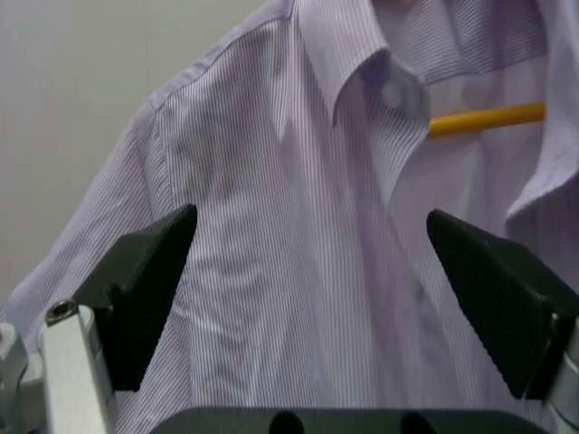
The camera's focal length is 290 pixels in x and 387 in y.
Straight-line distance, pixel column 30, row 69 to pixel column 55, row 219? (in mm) 210 mm
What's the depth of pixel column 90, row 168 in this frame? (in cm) 55.2 cm
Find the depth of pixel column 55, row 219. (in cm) 51.0 cm
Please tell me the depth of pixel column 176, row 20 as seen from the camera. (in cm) 66.3 cm
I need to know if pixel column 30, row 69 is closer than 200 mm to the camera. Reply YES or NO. NO
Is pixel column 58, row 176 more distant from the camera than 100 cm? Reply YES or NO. NO
